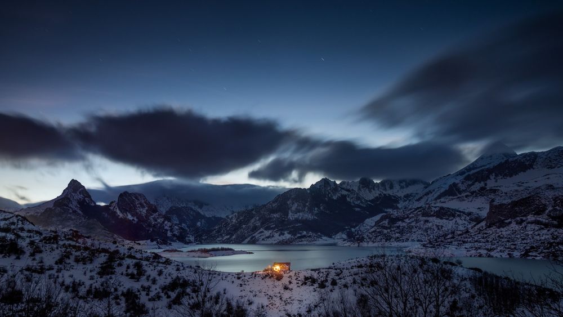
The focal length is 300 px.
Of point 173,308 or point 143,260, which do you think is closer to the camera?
point 173,308

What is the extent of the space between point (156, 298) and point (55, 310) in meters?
13.8

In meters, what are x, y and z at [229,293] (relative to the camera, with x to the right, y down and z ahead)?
(-7.70, 19.97, 44.06)

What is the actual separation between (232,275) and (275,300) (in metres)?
13.4

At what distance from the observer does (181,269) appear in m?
48.0

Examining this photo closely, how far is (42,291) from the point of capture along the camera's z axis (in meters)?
27.2

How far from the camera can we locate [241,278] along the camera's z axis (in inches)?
2046

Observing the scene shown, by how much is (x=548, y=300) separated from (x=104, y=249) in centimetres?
6348

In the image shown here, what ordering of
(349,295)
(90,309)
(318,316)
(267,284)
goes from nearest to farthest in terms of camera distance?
(90,309) → (318,316) → (349,295) → (267,284)

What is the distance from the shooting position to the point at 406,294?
2212cm

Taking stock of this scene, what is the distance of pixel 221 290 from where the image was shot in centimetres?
4484

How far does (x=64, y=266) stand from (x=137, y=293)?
9.16m

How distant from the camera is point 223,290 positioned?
1754 inches

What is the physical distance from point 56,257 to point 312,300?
33032 millimetres

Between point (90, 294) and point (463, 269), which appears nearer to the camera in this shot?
point (90, 294)

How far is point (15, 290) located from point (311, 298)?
107ft

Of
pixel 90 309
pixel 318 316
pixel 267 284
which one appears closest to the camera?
pixel 90 309

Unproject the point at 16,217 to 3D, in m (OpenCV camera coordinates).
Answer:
(-42.99, 9.59, 48.38)

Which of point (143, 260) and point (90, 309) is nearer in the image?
point (90, 309)

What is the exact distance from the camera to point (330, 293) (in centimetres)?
4281

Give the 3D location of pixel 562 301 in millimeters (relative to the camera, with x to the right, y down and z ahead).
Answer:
(34671, 17631, 36750)

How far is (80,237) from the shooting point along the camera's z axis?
179 feet

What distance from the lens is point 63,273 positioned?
3341 cm
